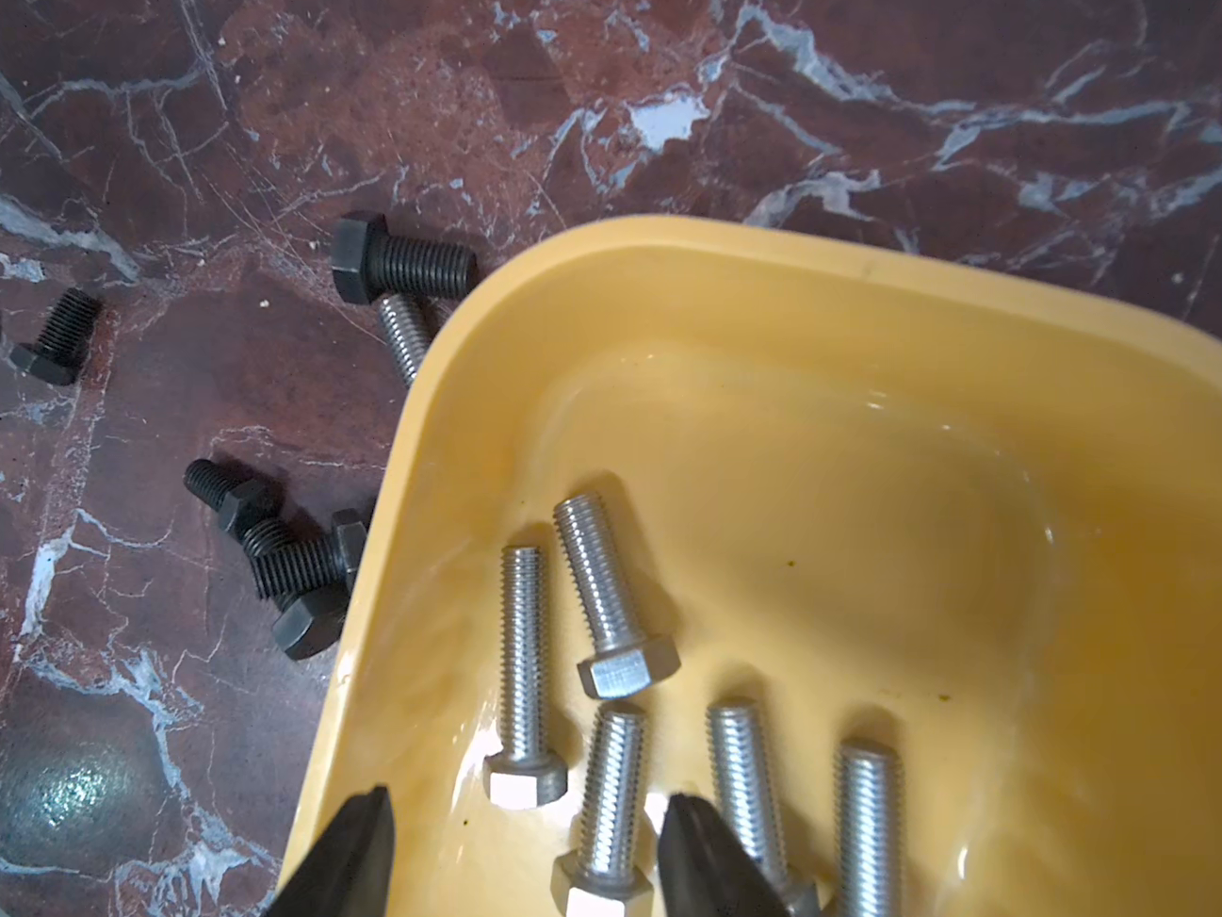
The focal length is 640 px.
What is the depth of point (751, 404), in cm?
17.4
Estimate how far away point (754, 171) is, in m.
0.180
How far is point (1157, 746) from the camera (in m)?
0.121
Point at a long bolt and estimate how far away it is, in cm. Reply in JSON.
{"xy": [583, 528], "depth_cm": 17.3}
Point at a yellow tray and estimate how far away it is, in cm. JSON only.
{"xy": [985, 519], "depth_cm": 15.9}
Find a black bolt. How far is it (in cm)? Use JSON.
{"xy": [376, 260], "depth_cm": 18.8}
